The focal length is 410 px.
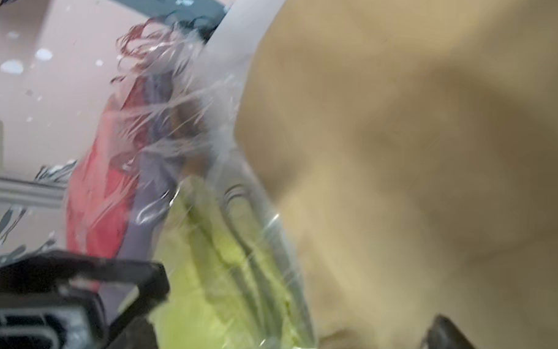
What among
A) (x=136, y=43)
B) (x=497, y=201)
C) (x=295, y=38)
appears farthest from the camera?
(x=136, y=43)

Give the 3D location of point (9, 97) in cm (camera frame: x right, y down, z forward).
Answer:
(-47.8, -13.1, 72.8)

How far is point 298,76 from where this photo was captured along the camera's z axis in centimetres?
23.4

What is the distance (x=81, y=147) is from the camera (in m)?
0.871

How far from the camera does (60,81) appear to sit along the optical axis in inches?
27.92

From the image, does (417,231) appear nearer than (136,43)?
Yes

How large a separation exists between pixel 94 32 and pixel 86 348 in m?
0.589

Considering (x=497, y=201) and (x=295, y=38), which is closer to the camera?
(x=497, y=201)

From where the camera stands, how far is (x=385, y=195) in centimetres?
16.8

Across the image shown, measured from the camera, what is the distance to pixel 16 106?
0.750m

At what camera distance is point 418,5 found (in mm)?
183

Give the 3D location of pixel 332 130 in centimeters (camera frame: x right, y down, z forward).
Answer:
(2.7, -2.1, 20.0)

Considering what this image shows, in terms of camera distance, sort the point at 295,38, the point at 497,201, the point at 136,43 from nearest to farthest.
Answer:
1. the point at 497,201
2. the point at 295,38
3. the point at 136,43

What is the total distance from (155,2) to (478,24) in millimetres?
540

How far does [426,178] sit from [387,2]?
0.290ft

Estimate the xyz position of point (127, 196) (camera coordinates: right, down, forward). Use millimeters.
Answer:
(-183, 21, 515)

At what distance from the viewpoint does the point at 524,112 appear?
0.150 meters

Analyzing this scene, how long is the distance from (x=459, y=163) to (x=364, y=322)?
81 mm

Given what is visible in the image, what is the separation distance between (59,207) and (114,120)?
0.500 m

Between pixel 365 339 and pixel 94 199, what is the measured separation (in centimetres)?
45.7

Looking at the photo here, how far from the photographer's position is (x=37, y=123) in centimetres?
79.5

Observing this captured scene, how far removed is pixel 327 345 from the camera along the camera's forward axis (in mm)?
212
